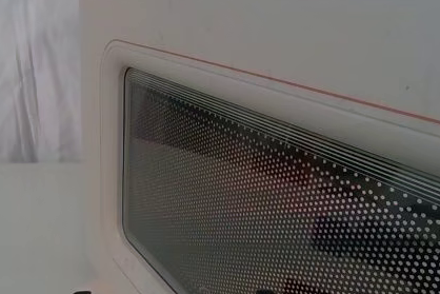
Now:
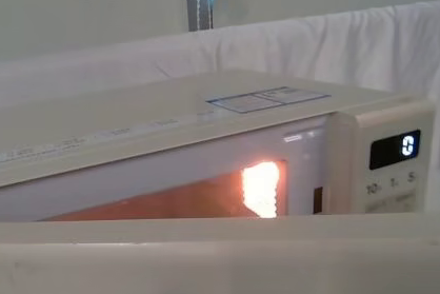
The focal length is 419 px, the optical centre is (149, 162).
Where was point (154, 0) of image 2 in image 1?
out of view
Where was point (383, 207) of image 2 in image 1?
out of view
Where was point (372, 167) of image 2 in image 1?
out of view
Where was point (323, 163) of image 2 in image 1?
out of view
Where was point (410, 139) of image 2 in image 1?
out of view
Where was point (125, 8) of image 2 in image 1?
out of view
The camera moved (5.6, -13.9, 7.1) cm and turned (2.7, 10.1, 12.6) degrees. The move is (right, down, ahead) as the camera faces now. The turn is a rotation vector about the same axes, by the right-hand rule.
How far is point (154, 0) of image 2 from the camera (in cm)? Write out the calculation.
In image 1: out of view, so can't triangulate
Estimated depth ≈ 82.6 cm
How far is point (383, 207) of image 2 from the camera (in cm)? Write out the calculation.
In image 1: out of view, so can't triangulate
Estimated depth ≈ 33.3 cm
